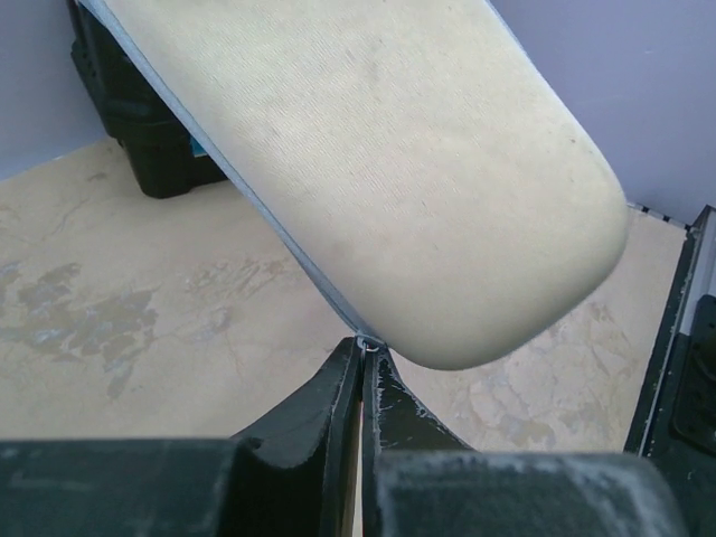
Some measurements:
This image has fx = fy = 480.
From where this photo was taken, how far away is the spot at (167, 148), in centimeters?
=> About 51.6 centimeters.
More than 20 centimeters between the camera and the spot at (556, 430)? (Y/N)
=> Y
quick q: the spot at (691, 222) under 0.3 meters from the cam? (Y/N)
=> N
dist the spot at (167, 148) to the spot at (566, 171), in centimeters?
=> Best guess: 49.4 centimeters.
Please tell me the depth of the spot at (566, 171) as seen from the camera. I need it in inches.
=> 3.9 inches.
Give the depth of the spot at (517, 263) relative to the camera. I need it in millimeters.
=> That's 98 millimeters.
